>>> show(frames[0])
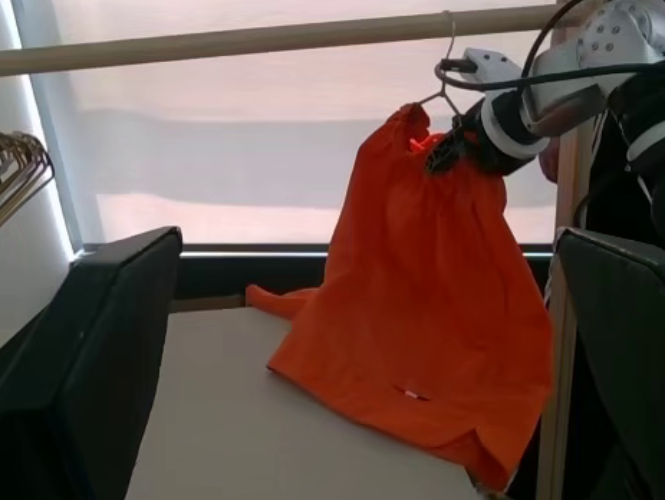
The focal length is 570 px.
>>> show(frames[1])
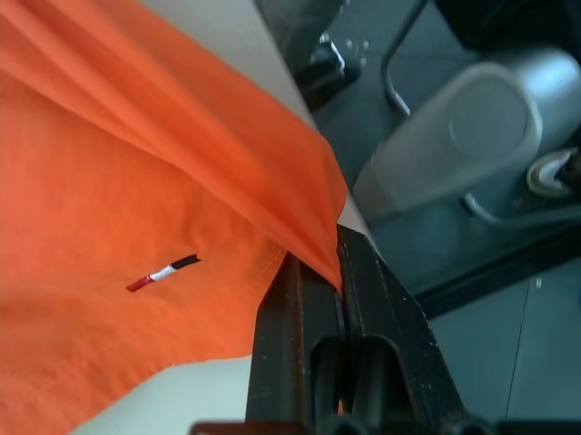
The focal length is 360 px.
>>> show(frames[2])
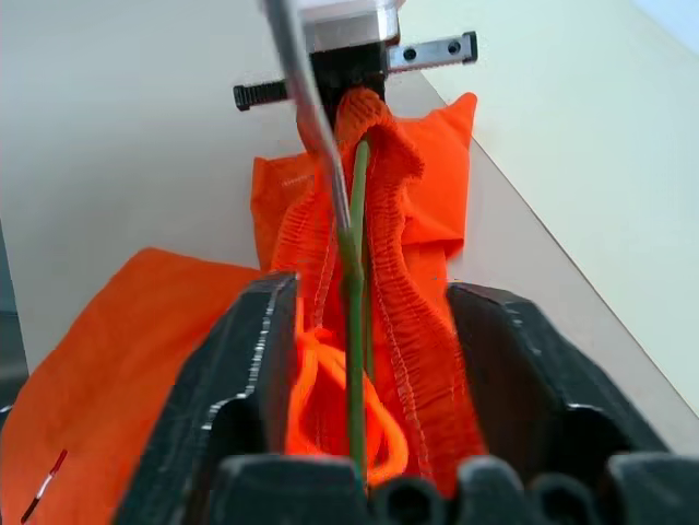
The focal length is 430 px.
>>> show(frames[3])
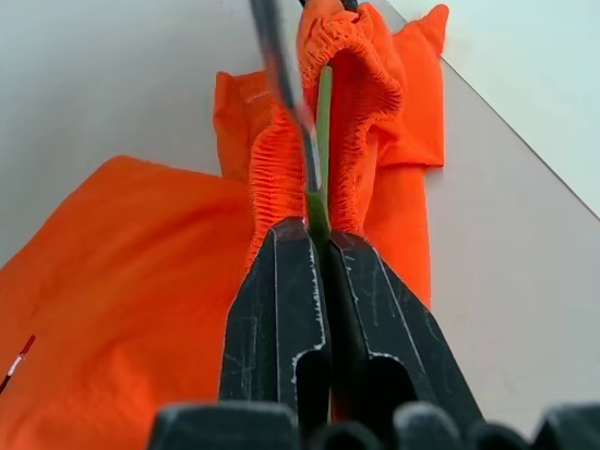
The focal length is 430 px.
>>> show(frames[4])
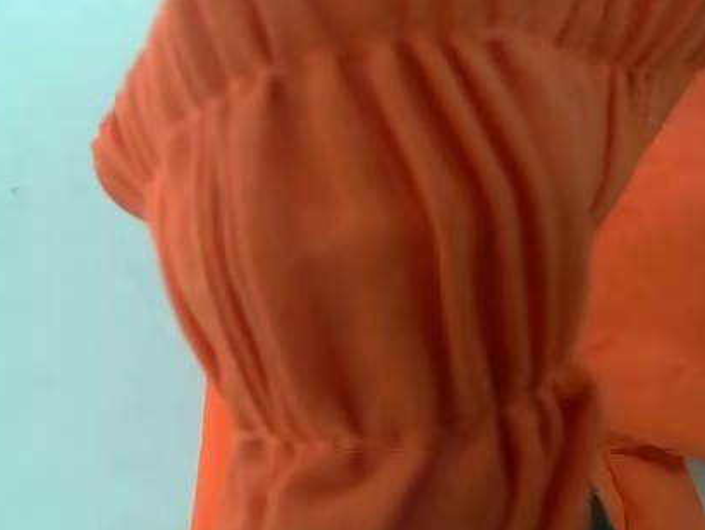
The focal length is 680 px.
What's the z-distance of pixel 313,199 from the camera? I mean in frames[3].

8.9 cm

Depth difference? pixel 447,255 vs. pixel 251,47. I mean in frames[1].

68.5 cm

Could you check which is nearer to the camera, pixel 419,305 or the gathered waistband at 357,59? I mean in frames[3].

Pixel 419,305

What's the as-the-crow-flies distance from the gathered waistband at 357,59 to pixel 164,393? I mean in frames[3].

19.0 cm

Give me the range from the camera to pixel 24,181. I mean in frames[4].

26.7 cm

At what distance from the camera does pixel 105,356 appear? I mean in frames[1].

15.6 cm

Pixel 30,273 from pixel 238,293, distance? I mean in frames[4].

21.8 cm

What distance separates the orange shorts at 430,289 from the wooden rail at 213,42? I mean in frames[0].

34.2 cm

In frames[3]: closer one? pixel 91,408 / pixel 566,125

Pixel 91,408

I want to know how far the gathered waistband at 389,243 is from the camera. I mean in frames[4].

5.8 cm

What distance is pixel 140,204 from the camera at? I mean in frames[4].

7.2 cm

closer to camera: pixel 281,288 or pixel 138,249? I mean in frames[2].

Pixel 281,288

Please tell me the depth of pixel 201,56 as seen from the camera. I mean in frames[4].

6.1 cm

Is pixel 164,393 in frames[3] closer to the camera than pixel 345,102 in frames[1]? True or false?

True

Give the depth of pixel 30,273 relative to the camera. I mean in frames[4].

24.9 cm

